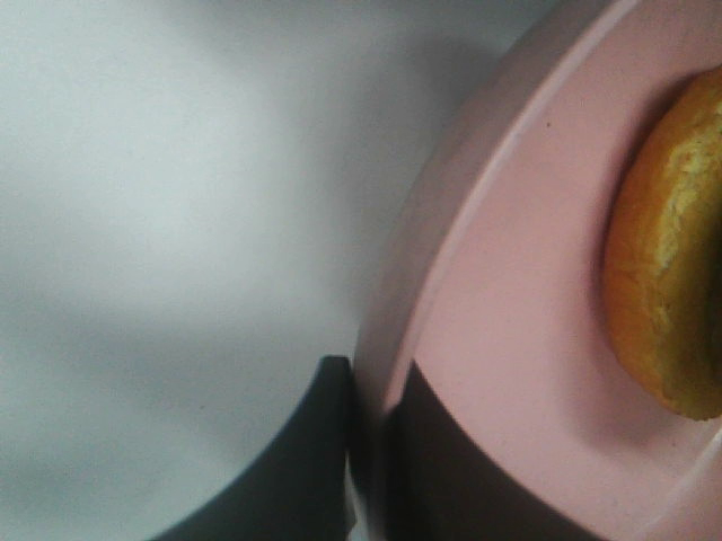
which of the point at (672, 271) and the spot at pixel (449, 227) does the camera see from farther away
=> point at (672, 271)
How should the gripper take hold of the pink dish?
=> Pinch it firmly by the rim and keep it level so the item on it doesn't slide off.
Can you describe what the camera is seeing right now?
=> A pink, rounded dish with a raised rim fills the right side of the view, and a golden-brown, bread-like item lies in it, cut off by the edge of the photo. Dark gripper fingers are at the bottom, close to the rim. The rest is a plain, pale grey surface with soft shadows.
Determine whether the spot at pixel (168, 160) or the spot at pixel (502, 315) is closer to the camera.
=> spot at pixel (502, 315)
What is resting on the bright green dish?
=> The dish is pink, not green, and a golden-brown, bread-like item is resting on it.
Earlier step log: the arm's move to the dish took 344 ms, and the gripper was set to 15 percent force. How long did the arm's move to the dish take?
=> 344 ms
